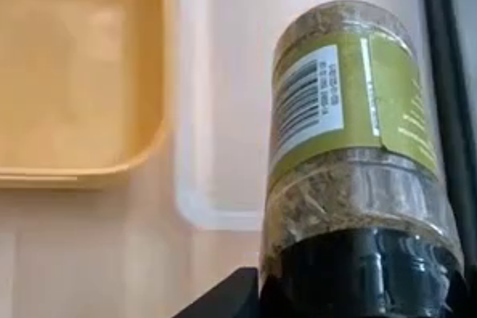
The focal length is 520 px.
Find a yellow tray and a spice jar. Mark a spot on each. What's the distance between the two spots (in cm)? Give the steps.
Yellow tray: pixel (28, 110), depth ≈ 25.3 cm
Spice jar: pixel (363, 285), depth ≈ 8.8 cm
Offset in the image plane ≈ 15.9 cm
Depth offset = 25.3 − 8.8 = 16.5 cm
Straight-line distance = √(offset in the image plane² + depth offset²) = √(15.9² + 16.5²) = 22.9 cm
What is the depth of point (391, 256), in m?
0.091
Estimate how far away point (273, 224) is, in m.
0.106
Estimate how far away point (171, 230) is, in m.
0.268
